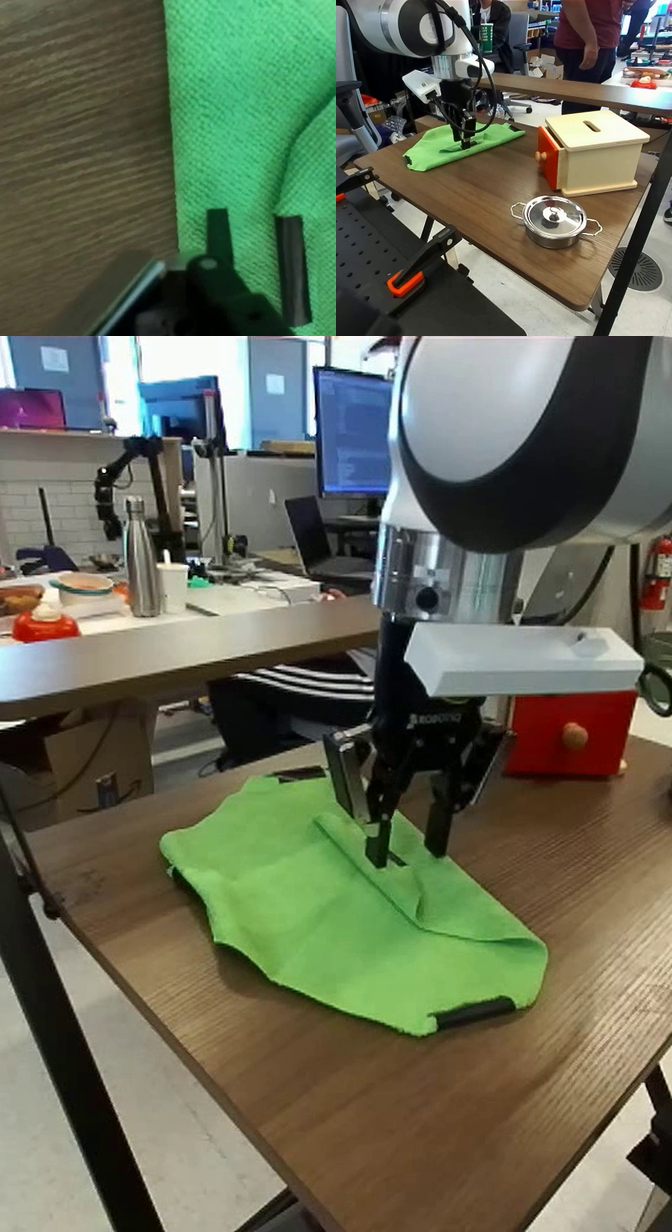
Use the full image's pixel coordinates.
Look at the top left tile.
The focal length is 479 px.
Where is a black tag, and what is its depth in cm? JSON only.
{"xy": [293, 270], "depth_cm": 17.9}
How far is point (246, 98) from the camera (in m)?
0.168
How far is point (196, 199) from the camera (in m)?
0.177
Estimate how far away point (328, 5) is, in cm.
16.2
